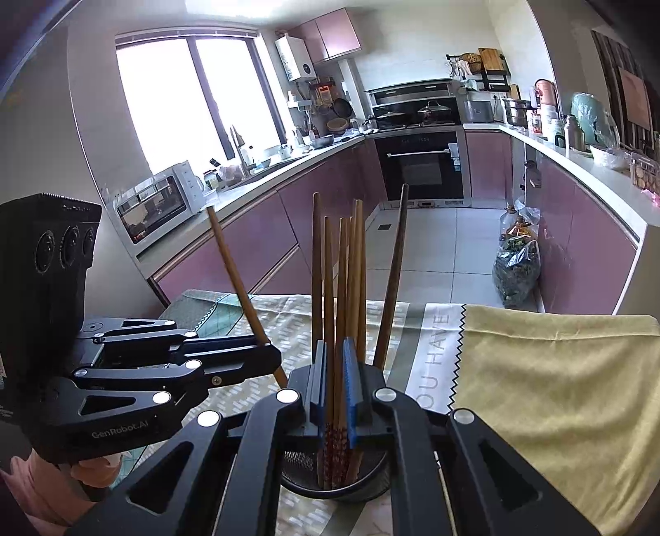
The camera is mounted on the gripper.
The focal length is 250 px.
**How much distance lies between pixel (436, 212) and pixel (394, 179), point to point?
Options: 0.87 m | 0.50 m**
0.50 m

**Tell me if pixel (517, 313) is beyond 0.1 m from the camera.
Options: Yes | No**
Yes

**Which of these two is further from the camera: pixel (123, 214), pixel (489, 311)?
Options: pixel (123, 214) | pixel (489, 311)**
pixel (123, 214)

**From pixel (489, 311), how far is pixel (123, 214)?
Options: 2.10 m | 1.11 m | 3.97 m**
1.11 m

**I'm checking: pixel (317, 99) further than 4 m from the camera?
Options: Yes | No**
No

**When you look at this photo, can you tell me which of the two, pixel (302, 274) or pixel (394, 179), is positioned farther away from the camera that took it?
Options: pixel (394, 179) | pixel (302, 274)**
pixel (394, 179)

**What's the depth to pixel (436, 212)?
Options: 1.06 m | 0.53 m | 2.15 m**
2.15 m

